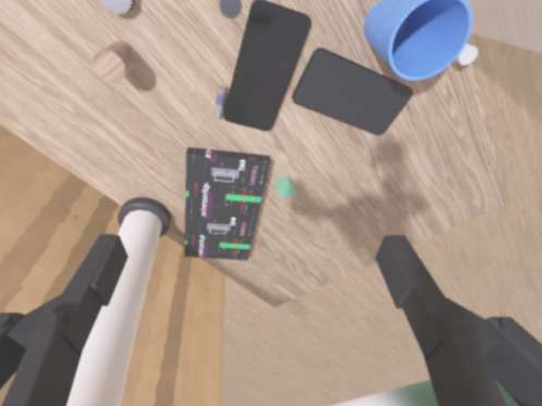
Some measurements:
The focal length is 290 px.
How far is it from the battery at pixel (219, 102) over to the cube at pixel (285, 186) in centimeters?
Answer: approximately 16.9 cm
Depth-wise, the cube at pixel (285, 186) or the coin at pixel (230, 4): which comes first?
Answer: the coin
I'd like to know which is nearer the camera: the cylinder at pixel (115, 61) or the battery at pixel (219, 102).
Answer: the cylinder
How far is the cup at pixel (420, 31) from me, looking through this camera in centimeters?
Answer: approximately 32.9 cm
State how much farther from the camera the point at (502, 225) is than the point at (100, 206). Measure in centimeters.
Answer: approximately 136.2 cm
If you stretched a string from the cylinder at pixel (115, 61) straight to the coin at pixel (230, 4), how long would it be in centimeters?
Answer: approximately 14.3 cm
